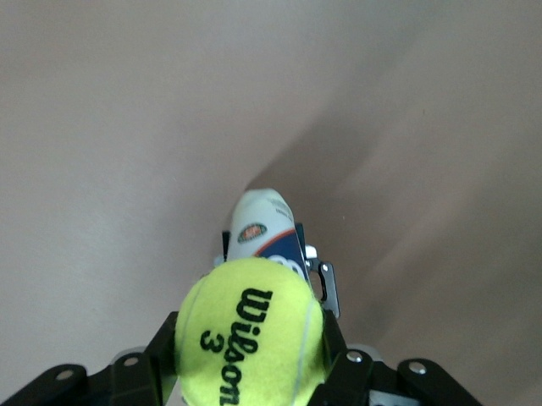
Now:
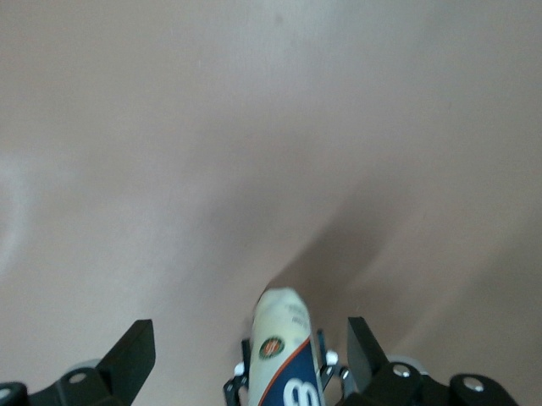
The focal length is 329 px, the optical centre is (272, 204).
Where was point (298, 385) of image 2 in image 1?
[282, 260]
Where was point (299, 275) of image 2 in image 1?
[282, 175]
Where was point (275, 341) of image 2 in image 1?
[256, 226]
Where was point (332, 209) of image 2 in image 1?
[324, 97]
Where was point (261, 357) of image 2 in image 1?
[240, 241]
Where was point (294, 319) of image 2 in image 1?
[277, 210]
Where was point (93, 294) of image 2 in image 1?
[45, 188]
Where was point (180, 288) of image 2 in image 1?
[148, 184]
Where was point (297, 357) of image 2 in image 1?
[281, 240]
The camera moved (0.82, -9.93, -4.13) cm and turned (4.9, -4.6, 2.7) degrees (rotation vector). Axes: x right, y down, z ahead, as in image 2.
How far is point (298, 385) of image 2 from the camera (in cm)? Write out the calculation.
In image 1: (282, 260)
Lens distortion: small
Corrected for the turn = (282, 260) rotated by (-4.9, 4.6, -2.7) degrees = (312, 289)
Shift in y = 289 - 385 = -96 px
Pixels from centre = 289 - 204 = 85 px
Depth = (focal length * move down - pixels from centre * move ahead) / shift = (329 * (-9.93) - 85 * (-4.13)) / (-96) = (-3266.97 - (-351.05)) / (-96) = -2915.92 / (-96) = 30.4 cm
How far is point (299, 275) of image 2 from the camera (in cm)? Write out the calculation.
In image 1: (282, 175)
Lens distortion: small
Corrected for the turn = (282, 175) rotated by (-4.9, 4.6, -2.7) degrees = (308, 202)
Shift in y = 202 - 275 = -73 px
Pixels from centre = 202 - 204 = -2 px
Depth = (focal length * move down - pixels from centre * move ahead) / shift = (329 * (-9.93) - (-2) * (-4.13)) / (-73) = (-3266.97 - 8.26) / (-73) = -3275.23 / (-73) = 44.9 cm
